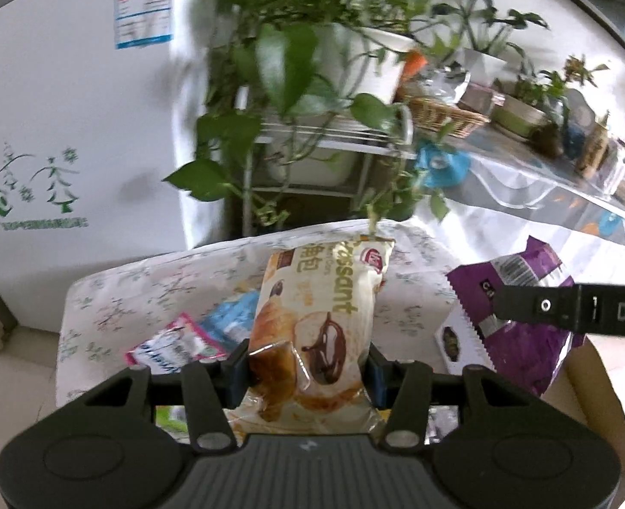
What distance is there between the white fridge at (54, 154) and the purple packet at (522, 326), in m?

0.482 m.

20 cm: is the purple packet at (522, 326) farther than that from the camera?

No.

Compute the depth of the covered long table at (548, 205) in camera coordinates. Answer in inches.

21.0 in.

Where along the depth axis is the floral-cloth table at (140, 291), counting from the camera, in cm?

35.3 cm.

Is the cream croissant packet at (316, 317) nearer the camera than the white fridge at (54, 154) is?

Yes.

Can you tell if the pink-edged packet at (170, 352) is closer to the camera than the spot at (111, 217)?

Yes.

